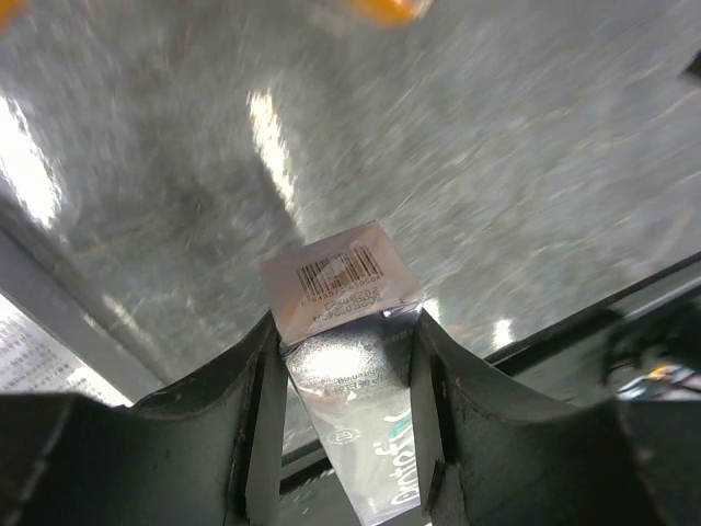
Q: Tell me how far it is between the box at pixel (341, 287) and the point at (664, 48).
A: 30.4 cm
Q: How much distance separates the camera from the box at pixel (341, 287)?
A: 12.7 cm
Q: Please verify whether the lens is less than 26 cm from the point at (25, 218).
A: yes
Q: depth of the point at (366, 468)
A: 17.4 cm
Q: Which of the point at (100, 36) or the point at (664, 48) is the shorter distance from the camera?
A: the point at (100, 36)
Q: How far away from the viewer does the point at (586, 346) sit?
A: 37.9 cm
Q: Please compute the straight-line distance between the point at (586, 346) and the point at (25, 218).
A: 40.5 cm
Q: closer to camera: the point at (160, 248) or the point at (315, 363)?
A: the point at (315, 363)
